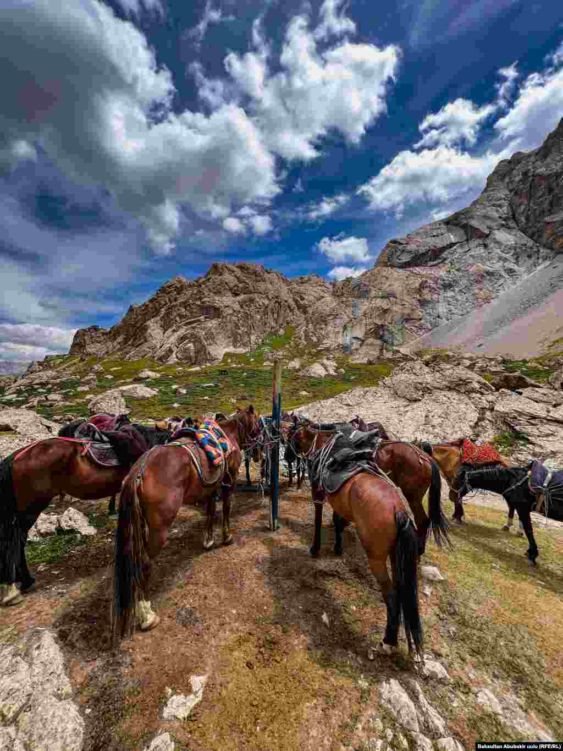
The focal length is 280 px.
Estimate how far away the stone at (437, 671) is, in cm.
319.9
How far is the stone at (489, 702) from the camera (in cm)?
293.6
